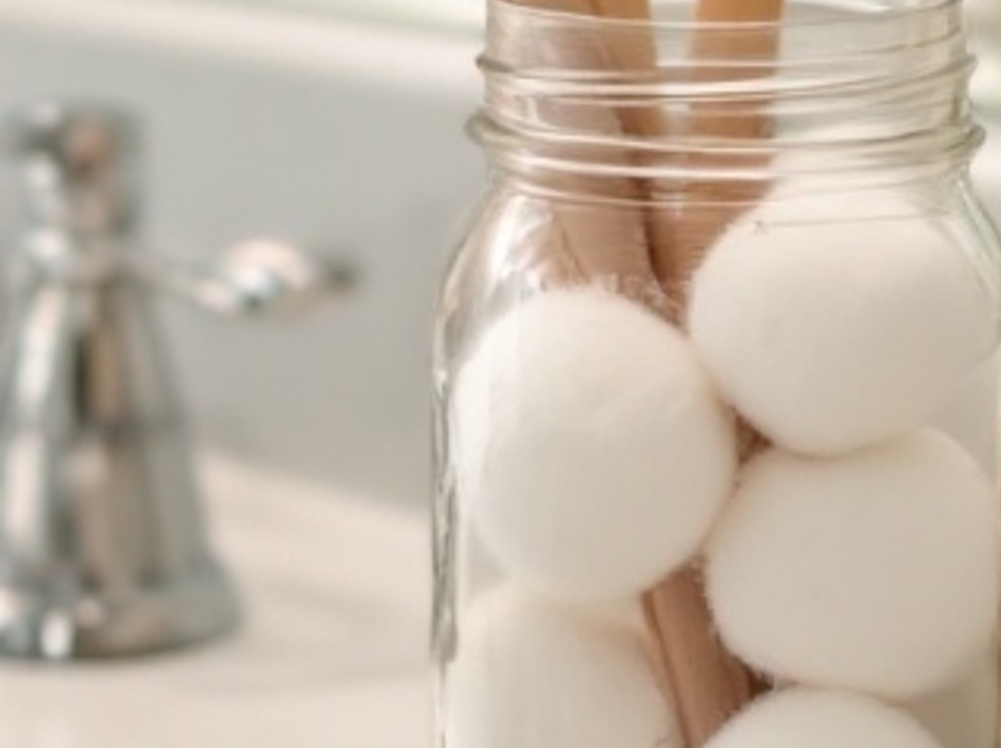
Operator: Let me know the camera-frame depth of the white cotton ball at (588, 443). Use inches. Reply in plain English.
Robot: Around 24.8 inches.
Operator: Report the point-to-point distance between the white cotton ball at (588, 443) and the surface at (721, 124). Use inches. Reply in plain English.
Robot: Estimated: 1.8 inches.
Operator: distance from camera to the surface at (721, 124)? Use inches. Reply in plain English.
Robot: I'd say 25.7 inches.
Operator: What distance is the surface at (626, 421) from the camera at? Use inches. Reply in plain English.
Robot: Approximately 24.8 inches.
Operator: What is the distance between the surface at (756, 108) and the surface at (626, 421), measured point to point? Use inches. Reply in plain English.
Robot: It comes to 1.8 inches.
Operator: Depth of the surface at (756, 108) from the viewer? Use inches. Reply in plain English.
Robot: I'd say 25.7 inches.
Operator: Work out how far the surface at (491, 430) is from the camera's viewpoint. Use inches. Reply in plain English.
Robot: The camera is 25.3 inches from the surface at (491, 430).
